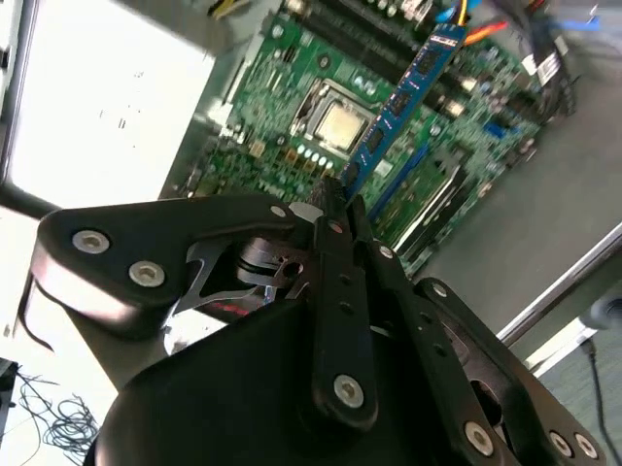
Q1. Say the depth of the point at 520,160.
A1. Approximately 13.4 inches.

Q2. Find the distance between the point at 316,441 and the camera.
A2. Approximately 2.4 inches.

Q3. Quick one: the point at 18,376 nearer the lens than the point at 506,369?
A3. No.

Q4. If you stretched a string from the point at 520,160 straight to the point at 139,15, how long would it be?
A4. Approximately 12.5 inches.

